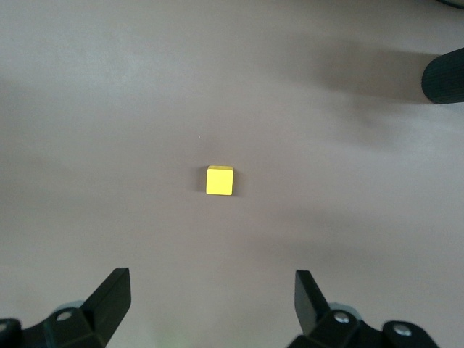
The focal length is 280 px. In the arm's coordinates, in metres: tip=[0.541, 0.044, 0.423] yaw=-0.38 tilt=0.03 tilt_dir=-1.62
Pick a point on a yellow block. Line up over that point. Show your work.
Yellow block: at (220, 175)
Where the gripper would land: (224, 178)
Offset right in the picture ≈ -0.009 m
Offset up in the picture ≈ 0.005 m
Picture right, in the arm's axes = (cos(yaw), sin(yaw)) = (cos(-0.38), sin(-0.38)) = (0.929, -0.371)
Picture up, in the arm's axes = (-sin(yaw), cos(yaw)) = (0.371, 0.929)
Move = offset right × picture right + offset up × picture up = -0.009 × (0.929, -0.371) + 0.005 × (0.371, 0.929) = (-0.007, 0.008) m
Goal = tip + move = (0.541, 0.044) + (-0.007, 0.008) = (0.534, 0.052) m
Distance to move = √((-0.007)² + 0.008²) = 0.011 m
Lined up before moving (within 0.02 m)? 0.011 < 0.02, so yes
